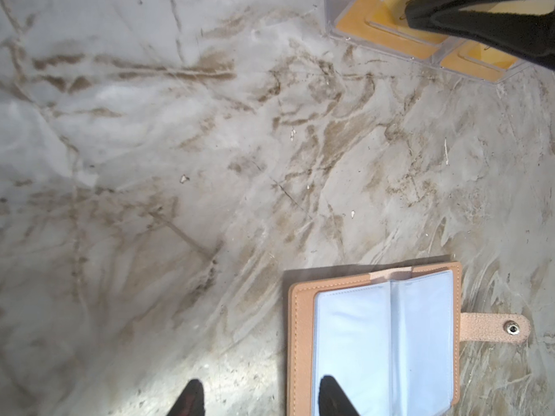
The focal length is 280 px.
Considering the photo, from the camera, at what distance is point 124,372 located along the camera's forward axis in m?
0.106

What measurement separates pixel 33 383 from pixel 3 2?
0.401 ft

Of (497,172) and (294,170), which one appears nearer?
(294,170)

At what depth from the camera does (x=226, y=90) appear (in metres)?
0.137

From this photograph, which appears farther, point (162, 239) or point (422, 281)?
point (422, 281)

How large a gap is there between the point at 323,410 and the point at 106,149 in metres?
0.116

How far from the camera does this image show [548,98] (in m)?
0.342

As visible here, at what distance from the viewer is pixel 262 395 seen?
0.136 meters

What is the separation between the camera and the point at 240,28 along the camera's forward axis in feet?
0.468

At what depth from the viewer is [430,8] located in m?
0.154

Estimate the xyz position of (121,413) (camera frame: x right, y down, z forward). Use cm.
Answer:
(-6.2, 7.7, 10.4)

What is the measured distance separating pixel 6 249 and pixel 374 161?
186 millimetres

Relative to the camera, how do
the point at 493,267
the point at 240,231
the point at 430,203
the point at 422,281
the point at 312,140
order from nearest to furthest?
the point at 240,231
the point at 312,140
the point at 422,281
the point at 430,203
the point at 493,267

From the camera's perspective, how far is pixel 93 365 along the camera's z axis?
0.100 m

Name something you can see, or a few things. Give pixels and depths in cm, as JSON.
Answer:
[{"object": "card holder", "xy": [383, 345], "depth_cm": 16.9}]

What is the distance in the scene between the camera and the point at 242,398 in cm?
13.1

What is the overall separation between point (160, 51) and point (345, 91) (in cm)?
10.5

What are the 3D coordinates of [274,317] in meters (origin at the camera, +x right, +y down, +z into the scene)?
(-0.002, 0.053, 0.143)
